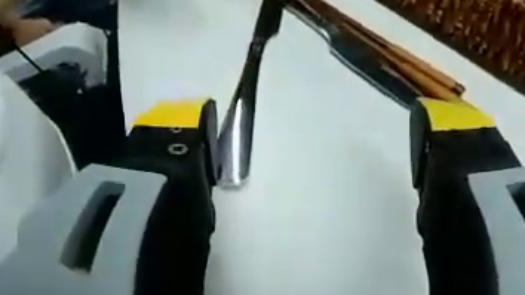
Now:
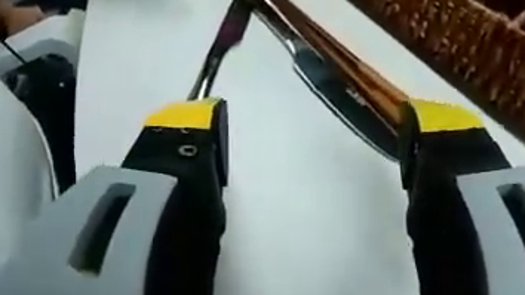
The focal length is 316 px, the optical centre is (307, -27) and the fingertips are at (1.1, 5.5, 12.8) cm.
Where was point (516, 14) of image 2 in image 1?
out of view
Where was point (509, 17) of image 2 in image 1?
out of view
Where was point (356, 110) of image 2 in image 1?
[392, 81]
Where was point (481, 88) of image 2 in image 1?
[493, 59]
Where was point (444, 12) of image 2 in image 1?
out of view
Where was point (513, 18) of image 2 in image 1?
out of view
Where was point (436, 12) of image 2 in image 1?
[450, 0]
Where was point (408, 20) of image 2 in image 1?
[424, 9]
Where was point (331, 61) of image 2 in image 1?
[363, 43]
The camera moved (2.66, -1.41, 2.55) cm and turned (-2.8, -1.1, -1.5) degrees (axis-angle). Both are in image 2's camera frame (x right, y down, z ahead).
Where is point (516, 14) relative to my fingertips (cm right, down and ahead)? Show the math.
In image 1: out of view, so can't triangulate
Estimated depth ≈ 19.7 cm
Right of the camera ≈ 15.7 cm
Down from the camera ≈ 3.0 cm
From the fingertips = (right, down, depth) - fingertips = (15.7, 3.0, 19.7) - (1.1, 5.5, 12.8) = (14.6, -2.5, 6.9) cm
Would closing now pinch that exact spot? no
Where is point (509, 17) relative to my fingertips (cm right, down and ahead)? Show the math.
In image 1: out of view, so can't triangulate
Estimated depth ≈ 20.3 cm
Right of the camera ≈ 15.4 cm
Down from the camera ≈ 3.3 cm
From the fingertips = (right, down, depth) - fingertips = (15.4, 3.3, 20.3) - (1.1, 5.5, 12.8) = (14.3, -2.2, 7.5) cm
Would closing now pinch that exact spot? no
